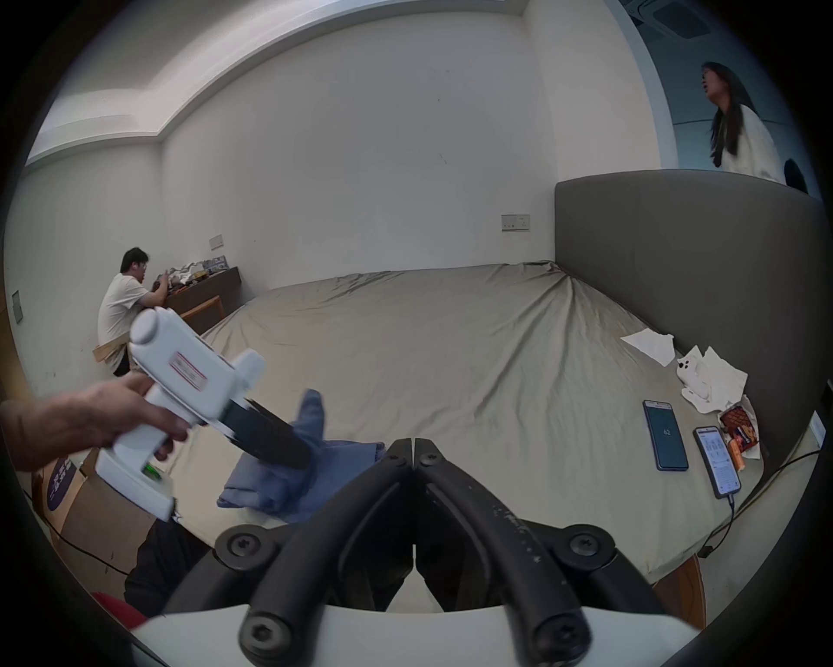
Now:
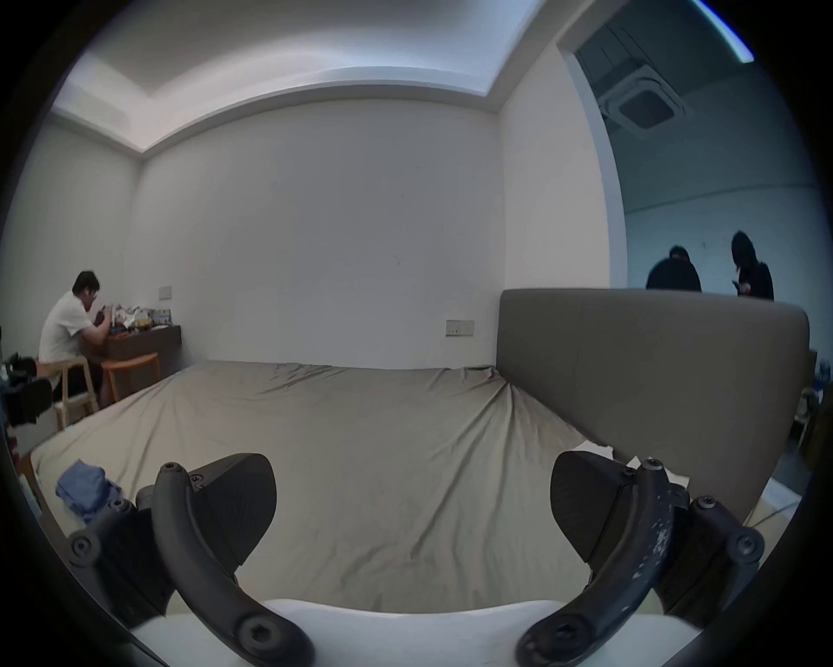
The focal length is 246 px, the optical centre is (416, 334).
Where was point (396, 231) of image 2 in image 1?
[436, 132]
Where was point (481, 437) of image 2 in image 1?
[542, 317]
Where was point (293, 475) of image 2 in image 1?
[359, 357]
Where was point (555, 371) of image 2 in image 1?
[614, 257]
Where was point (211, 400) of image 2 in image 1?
[277, 317]
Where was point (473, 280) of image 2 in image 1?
[523, 173]
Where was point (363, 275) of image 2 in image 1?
[410, 179]
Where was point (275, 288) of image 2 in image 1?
[324, 207]
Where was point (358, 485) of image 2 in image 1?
[422, 358]
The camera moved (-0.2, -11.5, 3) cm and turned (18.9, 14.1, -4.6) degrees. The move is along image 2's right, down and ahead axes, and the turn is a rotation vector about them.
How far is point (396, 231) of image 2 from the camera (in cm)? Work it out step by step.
Match in image 1: (436, 132)
Lens distortion: too large to triangulate
Estimated depth: about 135.7 cm
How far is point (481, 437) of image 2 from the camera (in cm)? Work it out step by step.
Match in image 1: (542, 317)
Lens distortion: too large to triangulate
Estimated depth: about 73.2 cm
